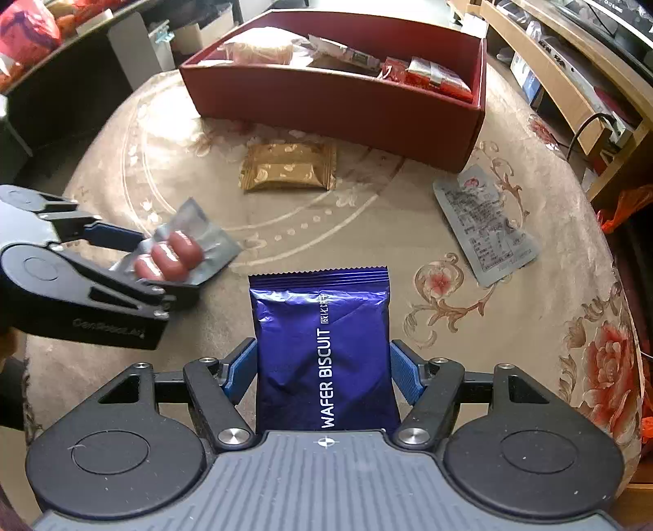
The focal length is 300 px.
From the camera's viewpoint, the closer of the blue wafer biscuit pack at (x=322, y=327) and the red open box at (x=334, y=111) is the blue wafer biscuit pack.
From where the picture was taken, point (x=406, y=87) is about 174 millimetres away.
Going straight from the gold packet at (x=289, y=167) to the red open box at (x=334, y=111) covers 59 millimetres.
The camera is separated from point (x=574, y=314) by 173 millimetres.
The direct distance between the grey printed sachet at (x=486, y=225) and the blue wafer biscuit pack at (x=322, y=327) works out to 141 millimetres.
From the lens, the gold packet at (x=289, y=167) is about 227 millimetres away.
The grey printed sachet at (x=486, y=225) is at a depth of 194 millimetres.
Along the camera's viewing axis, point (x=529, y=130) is 249 millimetres out.
